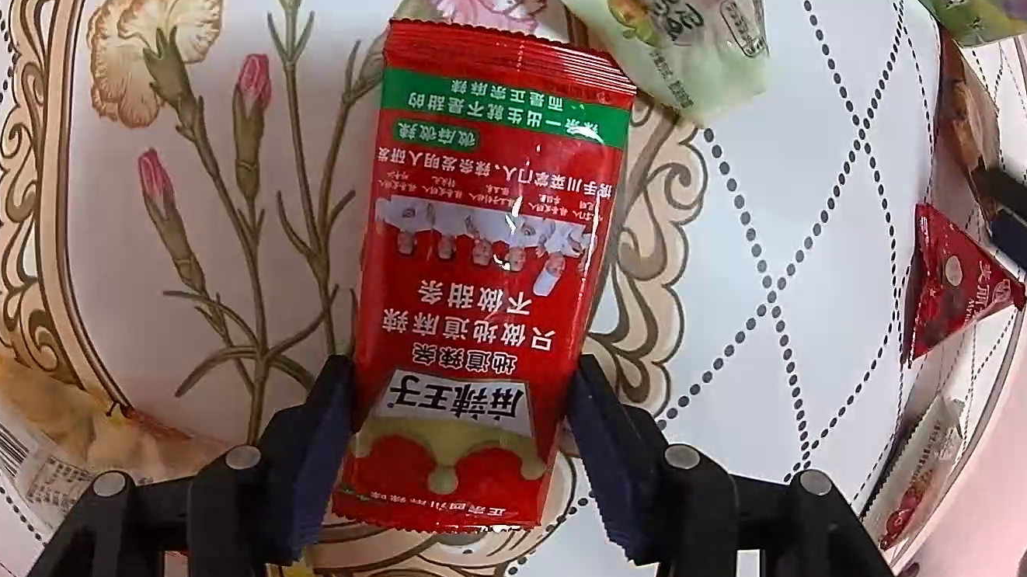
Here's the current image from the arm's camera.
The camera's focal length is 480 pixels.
Input: Measure the width of the red snack packet at (495, 272) from the image. Report lengths in mm. Roughly is fine. Answer in JSON.
Output: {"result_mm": 48}
Input: If I'm looking through this camera, how far away is the red snack packet at (495, 272), in mm? Roughly is fine. Answer in JSON.
Output: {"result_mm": 93}
